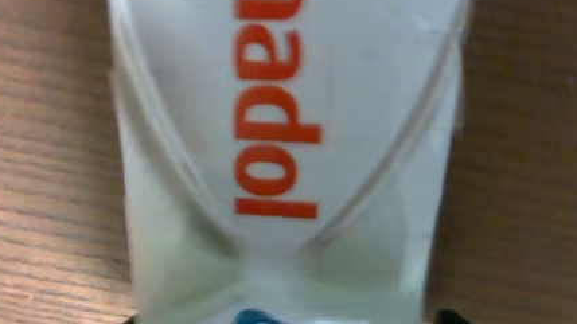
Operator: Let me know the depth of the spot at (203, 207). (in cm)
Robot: 6.7 centimeters or so.
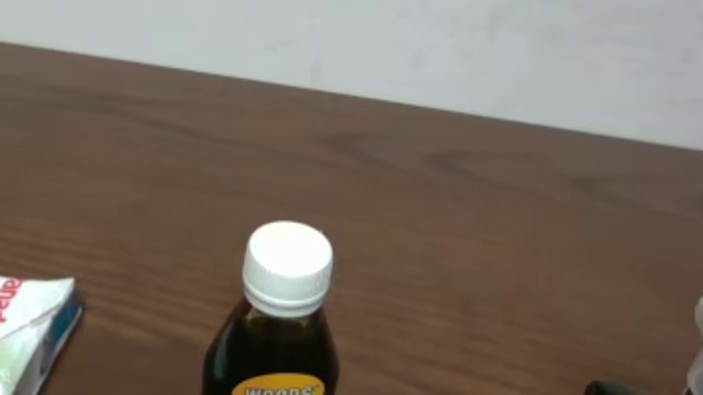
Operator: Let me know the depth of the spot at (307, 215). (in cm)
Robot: 43.7 centimeters or so.
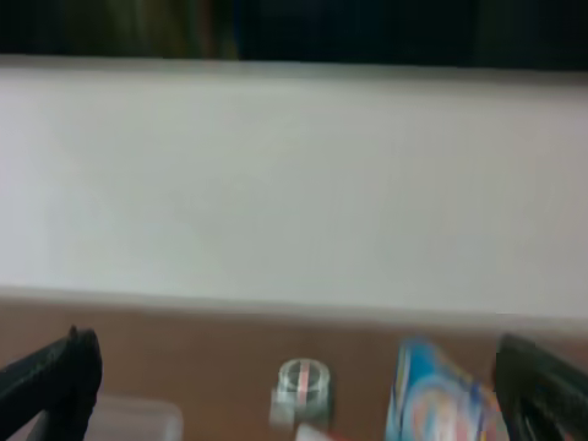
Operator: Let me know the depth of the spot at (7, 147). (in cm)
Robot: 60.9 centimeters or so.
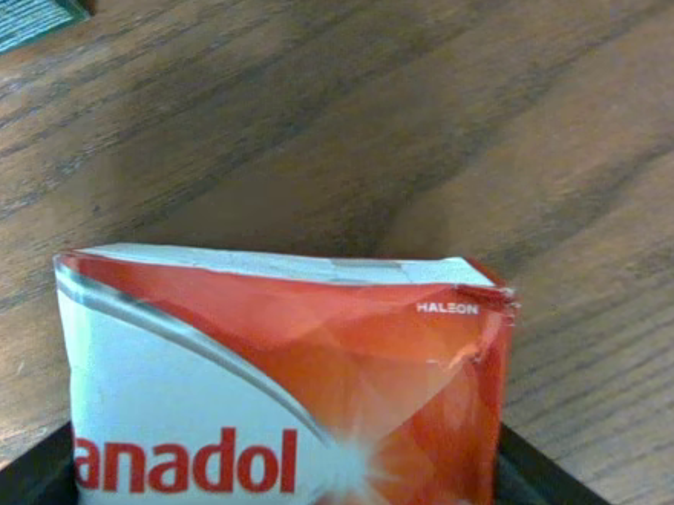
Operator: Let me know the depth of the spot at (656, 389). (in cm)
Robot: 11.1 centimeters or so.
